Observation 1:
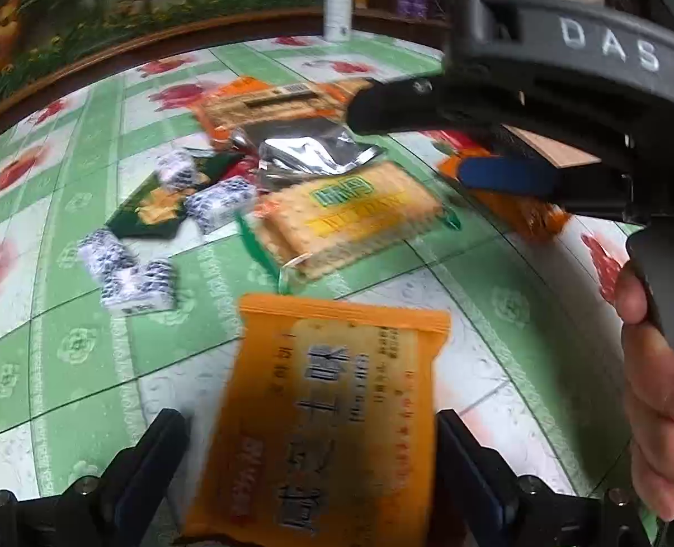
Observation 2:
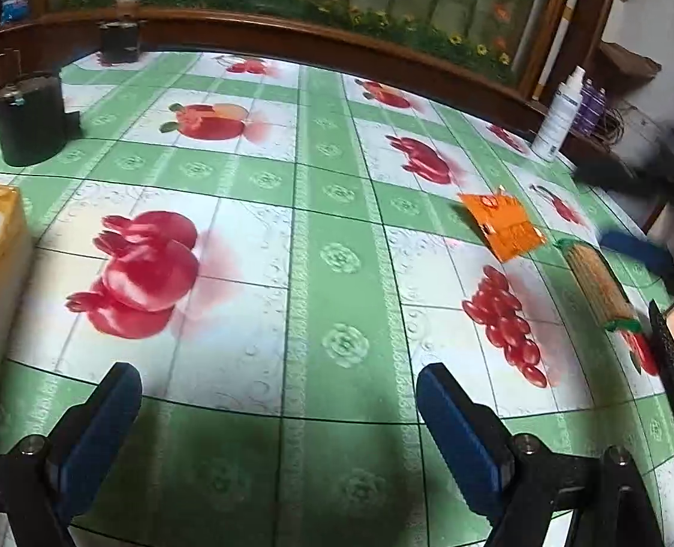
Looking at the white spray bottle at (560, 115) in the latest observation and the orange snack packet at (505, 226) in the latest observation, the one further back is the white spray bottle.
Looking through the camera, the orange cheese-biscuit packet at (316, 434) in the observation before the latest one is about 9 cm away.
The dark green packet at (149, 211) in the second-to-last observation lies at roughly 17 cm from the camera.
